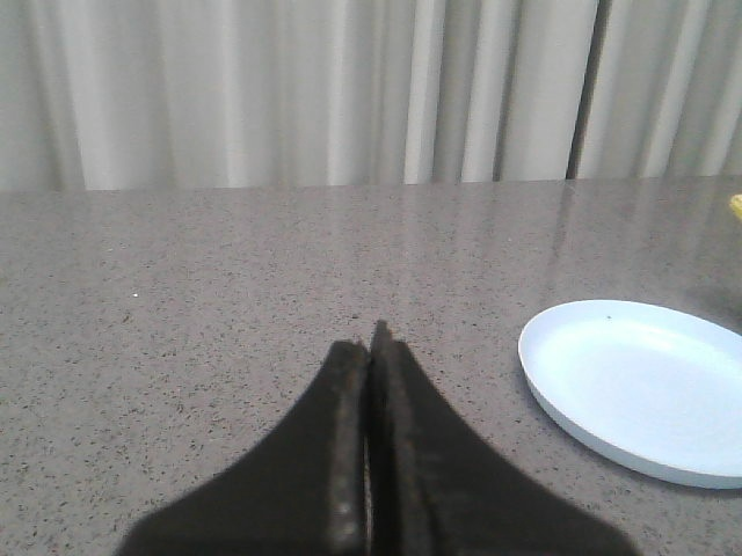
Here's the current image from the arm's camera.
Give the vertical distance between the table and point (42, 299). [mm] 0
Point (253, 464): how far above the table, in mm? 191
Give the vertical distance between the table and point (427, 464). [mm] 191
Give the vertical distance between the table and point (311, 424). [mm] 188
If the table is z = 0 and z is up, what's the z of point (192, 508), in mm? 195
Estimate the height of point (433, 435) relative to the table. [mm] 189
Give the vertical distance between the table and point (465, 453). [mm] 190
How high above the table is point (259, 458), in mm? 191
